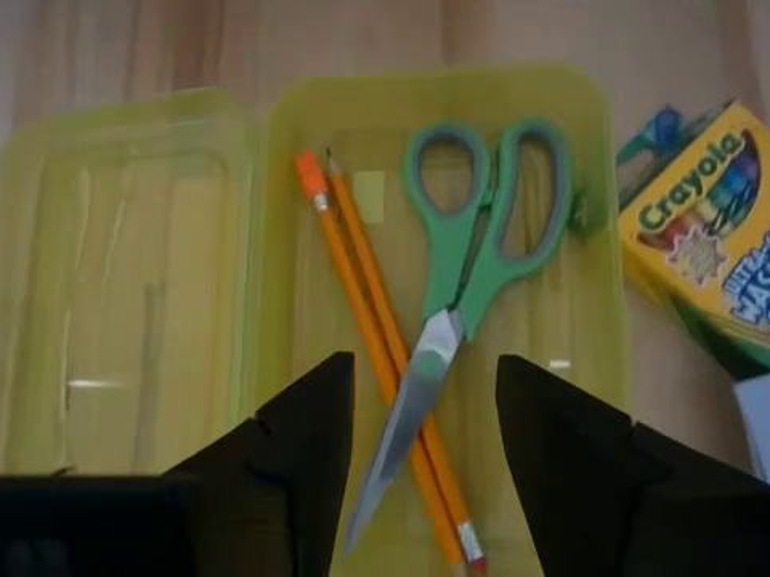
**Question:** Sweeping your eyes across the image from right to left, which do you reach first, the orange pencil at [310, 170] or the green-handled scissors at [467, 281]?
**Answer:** the green-handled scissors

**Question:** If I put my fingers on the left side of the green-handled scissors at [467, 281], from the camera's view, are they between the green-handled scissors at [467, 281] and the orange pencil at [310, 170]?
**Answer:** yes

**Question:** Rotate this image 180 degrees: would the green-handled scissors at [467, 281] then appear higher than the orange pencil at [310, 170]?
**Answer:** yes

